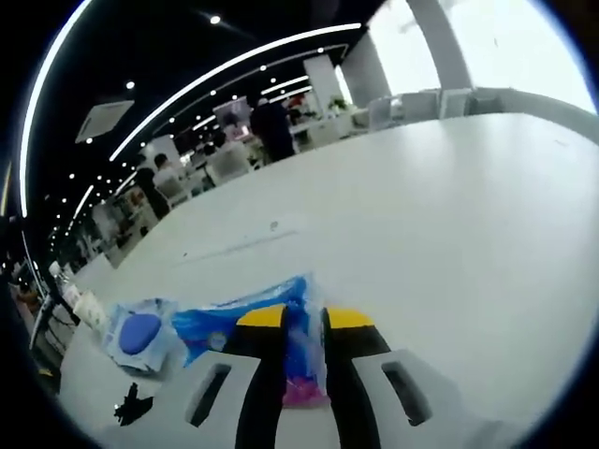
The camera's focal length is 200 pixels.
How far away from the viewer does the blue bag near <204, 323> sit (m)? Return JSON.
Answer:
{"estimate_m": 0.131}
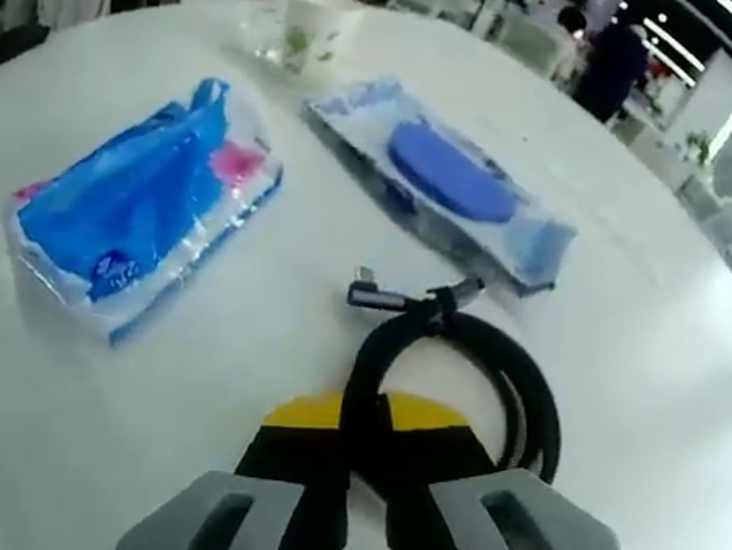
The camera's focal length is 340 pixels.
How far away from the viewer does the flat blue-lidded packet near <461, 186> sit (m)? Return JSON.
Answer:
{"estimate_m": 0.220}
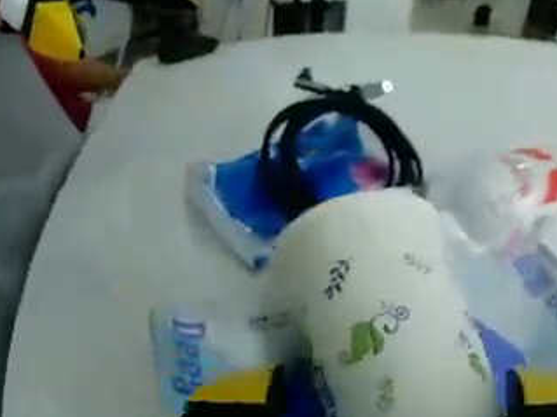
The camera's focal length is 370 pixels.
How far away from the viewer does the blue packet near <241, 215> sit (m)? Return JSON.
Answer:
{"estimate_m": 0.208}
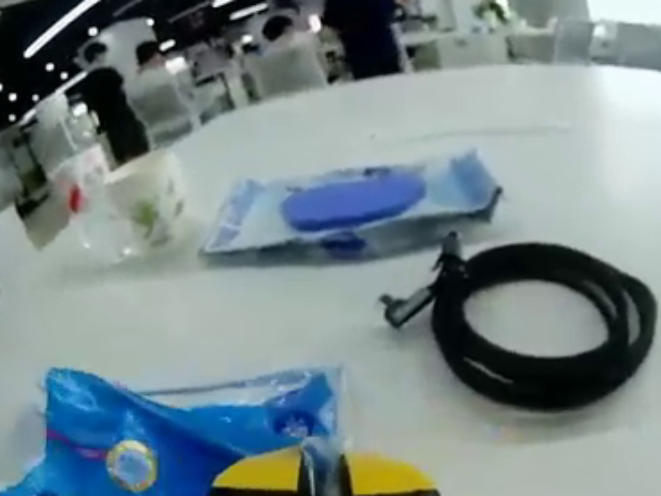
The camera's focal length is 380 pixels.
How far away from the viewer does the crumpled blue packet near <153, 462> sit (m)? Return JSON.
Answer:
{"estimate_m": 0.106}
